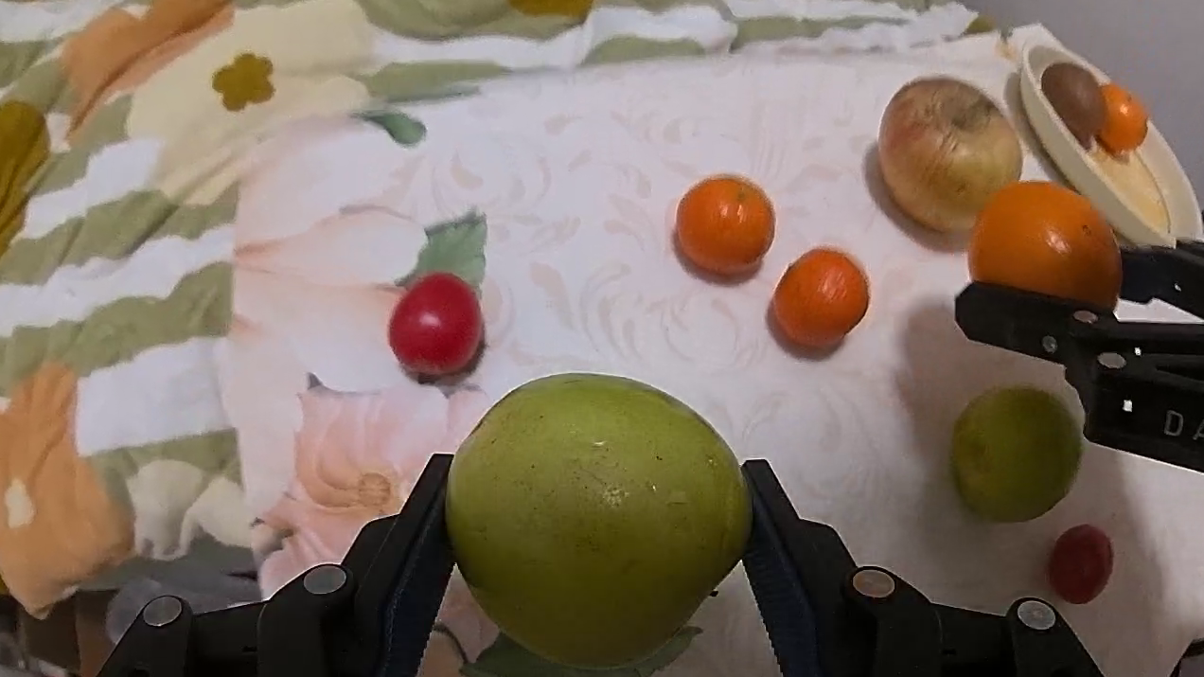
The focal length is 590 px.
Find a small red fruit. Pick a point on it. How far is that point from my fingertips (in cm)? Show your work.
Where the fingertips would meet: at (601, 473), depth ≈ 13.1 cm
Small red fruit: at (434, 324), depth ≈ 17.6 cm
Forward = object depth - fingertip depth = 17.6 - 13.1 = 4.5 cm
Right of the fingertips ≈ -5.2 cm
Down from the fingertips ≈ -3.4 cm
Distance = √(forward² + right² + down²) = √(4.5² + (-5.2)² + (-3.4)²) = 7.7 cm
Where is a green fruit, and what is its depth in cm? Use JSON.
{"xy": [597, 507], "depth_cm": 8.4}
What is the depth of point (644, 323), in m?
0.21
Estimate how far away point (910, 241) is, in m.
0.24
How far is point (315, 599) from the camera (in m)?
0.07
